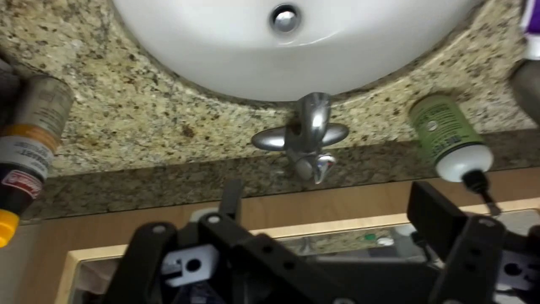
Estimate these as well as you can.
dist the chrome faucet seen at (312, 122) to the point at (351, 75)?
12.4 centimetres.

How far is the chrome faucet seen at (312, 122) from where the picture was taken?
36.8 centimetres.

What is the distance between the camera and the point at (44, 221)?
46.8 centimetres.

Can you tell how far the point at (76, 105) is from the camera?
41.2 centimetres.

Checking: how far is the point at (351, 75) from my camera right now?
44.2 centimetres.

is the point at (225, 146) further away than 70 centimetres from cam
No.

